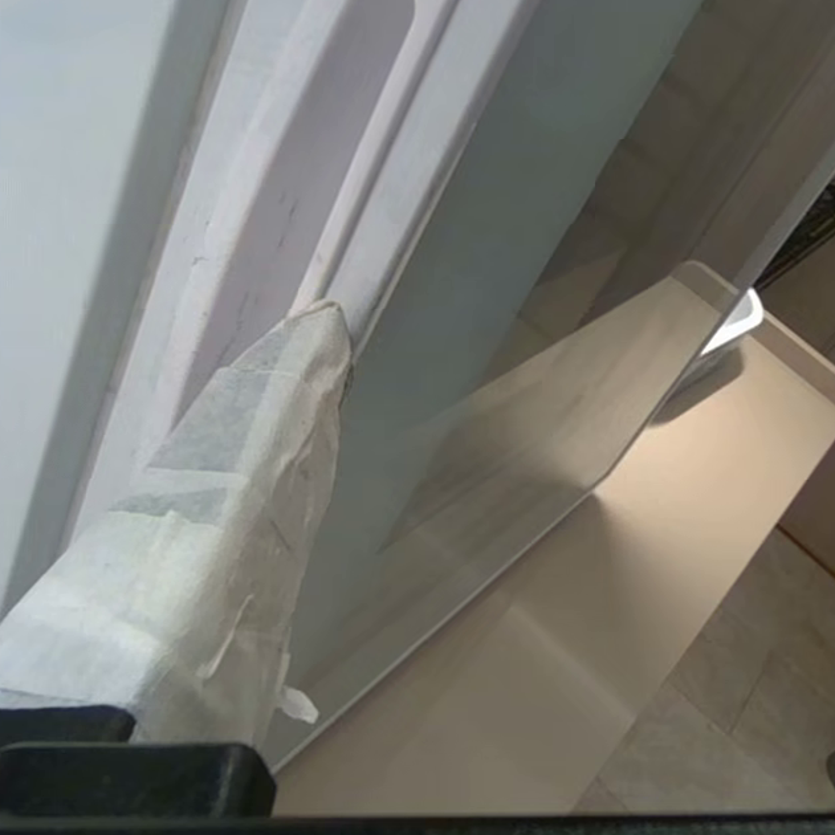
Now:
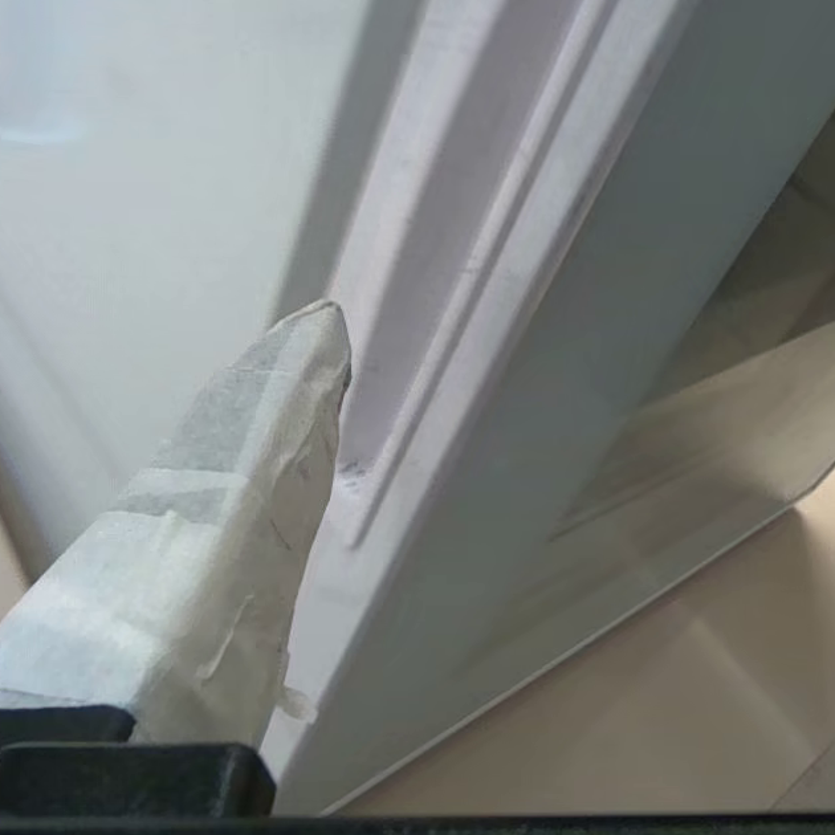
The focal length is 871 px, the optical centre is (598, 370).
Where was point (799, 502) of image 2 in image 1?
[597, 488]
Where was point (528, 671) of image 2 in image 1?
[354, 687]
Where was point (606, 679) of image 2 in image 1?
[432, 681]
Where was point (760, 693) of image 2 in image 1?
[578, 670]
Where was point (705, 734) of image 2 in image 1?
[532, 717]
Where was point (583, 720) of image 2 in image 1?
[414, 724]
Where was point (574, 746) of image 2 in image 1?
[407, 751]
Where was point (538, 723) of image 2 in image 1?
[369, 735]
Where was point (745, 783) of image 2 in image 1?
[572, 756]
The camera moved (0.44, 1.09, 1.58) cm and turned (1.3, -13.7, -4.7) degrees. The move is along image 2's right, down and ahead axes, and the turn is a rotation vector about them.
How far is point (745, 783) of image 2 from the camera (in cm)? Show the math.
Same point in image 1: (572, 756)
Lens distortion: small
Without the rotation = (572, 756) rotated by (-1.3, 13.7, 4.7) degrees = (750, 792)
Shift in y = 792 - 783 = 9 px, too small to triangulate
Depth ≈ 38.3 cm
